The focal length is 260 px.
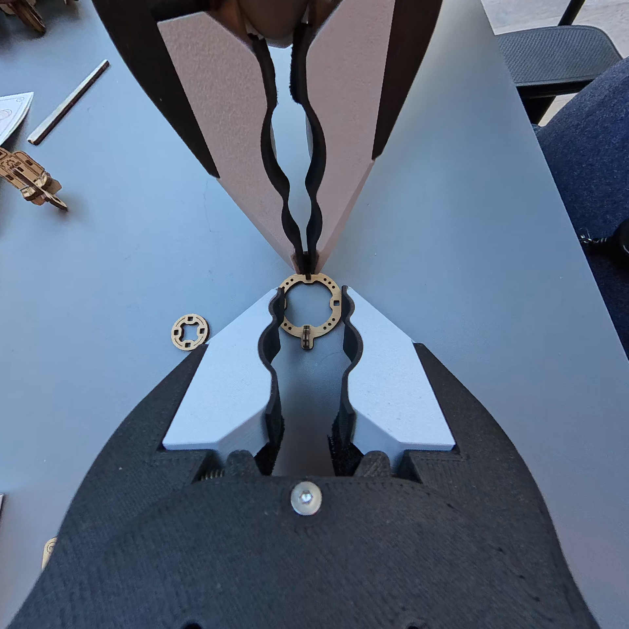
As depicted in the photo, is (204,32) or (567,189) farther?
(567,189)

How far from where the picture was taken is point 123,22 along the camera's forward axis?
0.225ft

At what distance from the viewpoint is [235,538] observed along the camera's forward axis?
4.5 centimetres

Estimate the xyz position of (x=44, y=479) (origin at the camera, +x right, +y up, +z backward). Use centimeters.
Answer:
(-14.3, -8.7, -13.9)

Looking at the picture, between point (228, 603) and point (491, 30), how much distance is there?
1.141ft

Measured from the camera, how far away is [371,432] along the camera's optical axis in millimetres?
67

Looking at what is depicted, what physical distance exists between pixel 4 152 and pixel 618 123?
0.383 metres

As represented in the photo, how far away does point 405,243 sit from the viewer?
16.2 centimetres

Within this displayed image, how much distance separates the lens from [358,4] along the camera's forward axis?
7.0 centimetres

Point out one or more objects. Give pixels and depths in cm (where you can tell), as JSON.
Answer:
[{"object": "small wooden disc", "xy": [190, 332], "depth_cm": 15.7}, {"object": "wooden ring", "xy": [310, 308]}]

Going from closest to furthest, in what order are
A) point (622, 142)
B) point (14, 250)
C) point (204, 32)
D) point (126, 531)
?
point (126, 531)
point (204, 32)
point (622, 142)
point (14, 250)

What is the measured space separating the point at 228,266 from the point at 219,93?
0.317ft

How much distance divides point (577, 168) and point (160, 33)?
0.242 meters

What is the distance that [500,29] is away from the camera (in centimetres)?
119.5

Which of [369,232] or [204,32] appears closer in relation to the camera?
[204,32]

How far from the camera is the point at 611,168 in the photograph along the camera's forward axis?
0.522 ft

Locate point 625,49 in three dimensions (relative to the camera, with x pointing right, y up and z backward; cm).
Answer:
(127.2, 108.3, -108.0)

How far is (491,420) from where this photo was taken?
6.8 centimetres
